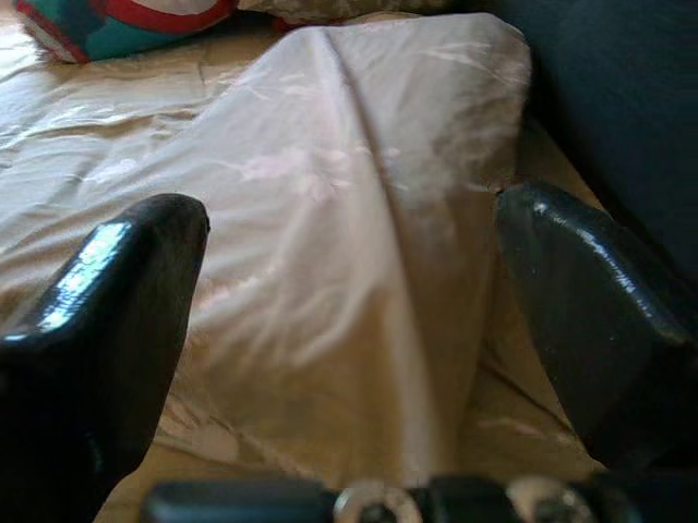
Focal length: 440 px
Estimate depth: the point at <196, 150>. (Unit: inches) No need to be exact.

Approx. 17 inches

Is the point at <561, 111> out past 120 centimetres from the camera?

No

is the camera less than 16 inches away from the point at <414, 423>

Yes

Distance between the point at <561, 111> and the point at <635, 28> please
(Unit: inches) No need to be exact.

Approx. 5 inches

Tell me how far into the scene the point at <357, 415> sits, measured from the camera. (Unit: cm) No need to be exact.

Approx. 22 centimetres

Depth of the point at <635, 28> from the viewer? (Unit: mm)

Approx. 398 millimetres

